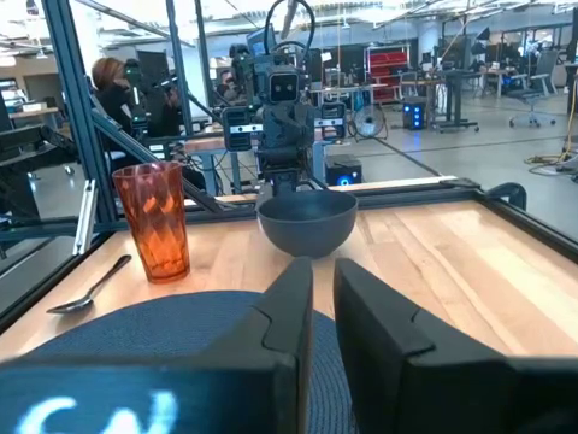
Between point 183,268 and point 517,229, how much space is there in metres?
0.510

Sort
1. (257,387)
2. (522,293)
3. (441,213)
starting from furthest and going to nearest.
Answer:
(441,213), (522,293), (257,387)

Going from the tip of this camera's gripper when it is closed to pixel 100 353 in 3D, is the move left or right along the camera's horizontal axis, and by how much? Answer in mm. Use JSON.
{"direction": "left", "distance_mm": 207}

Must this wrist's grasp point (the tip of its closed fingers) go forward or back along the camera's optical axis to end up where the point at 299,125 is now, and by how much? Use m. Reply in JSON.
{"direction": "forward", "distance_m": 0.433}

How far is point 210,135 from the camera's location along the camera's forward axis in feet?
6.089

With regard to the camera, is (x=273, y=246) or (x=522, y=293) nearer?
(x=522, y=293)

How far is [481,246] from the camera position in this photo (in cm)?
56.5

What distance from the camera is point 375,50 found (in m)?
4.124

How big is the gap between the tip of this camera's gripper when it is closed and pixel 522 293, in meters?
0.429

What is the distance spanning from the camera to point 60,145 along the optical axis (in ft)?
2.633

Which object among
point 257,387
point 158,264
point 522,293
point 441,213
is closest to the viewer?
point 257,387

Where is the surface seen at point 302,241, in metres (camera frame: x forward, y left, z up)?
(0.542, -0.019, -0.034)

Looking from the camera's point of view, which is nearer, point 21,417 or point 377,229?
point 21,417

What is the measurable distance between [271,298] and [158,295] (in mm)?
479

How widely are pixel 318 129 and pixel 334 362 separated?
14.96 inches

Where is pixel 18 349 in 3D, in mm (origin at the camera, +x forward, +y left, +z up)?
(432, 302, -147)

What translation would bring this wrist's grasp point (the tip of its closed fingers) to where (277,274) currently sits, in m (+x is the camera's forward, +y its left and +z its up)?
(0.431, 0.025, -0.061)

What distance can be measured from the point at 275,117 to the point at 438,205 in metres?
0.367

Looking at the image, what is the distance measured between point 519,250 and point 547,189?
2.765 m

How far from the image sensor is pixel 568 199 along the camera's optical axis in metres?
2.631

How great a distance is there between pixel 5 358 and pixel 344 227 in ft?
1.407

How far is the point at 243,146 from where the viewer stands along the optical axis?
0.575 m

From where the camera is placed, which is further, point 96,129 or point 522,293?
point 96,129

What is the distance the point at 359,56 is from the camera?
13.530ft

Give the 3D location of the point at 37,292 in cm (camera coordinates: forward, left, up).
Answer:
(54.2, 35.2, -10.5)

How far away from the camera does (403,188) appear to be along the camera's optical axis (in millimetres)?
797

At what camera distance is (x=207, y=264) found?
0.588 metres
